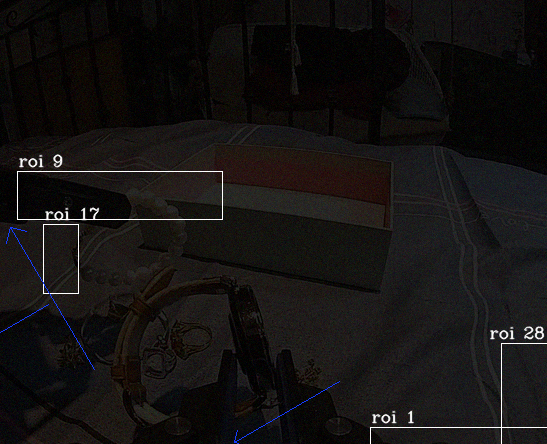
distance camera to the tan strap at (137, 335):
11.5 centimetres
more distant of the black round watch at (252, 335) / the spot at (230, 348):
the spot at (230, 348)
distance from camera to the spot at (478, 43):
213.1 centimetres
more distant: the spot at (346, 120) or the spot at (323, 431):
the spot at (346, 120)
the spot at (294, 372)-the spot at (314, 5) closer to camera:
the spot at (294, 372)
